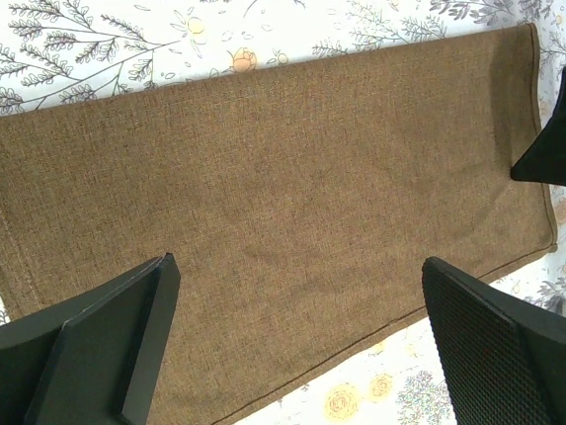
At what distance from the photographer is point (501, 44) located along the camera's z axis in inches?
15.53

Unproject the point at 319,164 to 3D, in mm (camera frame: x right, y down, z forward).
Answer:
(28, -36, 321)

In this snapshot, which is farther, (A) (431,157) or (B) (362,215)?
(A) (431,157)

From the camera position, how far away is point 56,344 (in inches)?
3.15

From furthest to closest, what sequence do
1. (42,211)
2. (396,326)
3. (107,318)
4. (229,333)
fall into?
(396,326) > (229,333) > (42,211) > (107,318)

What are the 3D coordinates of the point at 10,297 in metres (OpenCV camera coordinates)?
(-0.153, 0.047, 0.244)

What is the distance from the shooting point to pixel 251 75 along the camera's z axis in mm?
293

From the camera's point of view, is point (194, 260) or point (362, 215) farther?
point (362, 215)

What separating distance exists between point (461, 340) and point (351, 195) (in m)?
0.232

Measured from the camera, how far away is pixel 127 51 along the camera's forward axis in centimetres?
26.0

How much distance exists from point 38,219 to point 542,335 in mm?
255

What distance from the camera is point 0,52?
0.234 meters

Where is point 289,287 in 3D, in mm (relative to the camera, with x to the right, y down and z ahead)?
(6, 56, 320)

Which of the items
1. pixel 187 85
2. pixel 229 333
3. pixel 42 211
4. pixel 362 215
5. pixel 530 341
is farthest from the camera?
pixel 362 215

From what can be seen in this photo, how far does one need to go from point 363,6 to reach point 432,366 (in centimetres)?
32.2

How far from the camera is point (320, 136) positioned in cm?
32.0

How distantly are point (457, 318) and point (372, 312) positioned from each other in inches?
9.88

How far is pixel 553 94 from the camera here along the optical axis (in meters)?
0.438

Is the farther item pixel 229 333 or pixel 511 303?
pixel 229 333

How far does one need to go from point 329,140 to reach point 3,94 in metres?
0.208

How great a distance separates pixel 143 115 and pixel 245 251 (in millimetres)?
112

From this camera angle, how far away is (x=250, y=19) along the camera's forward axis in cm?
29.0

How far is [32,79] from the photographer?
24.1 cm
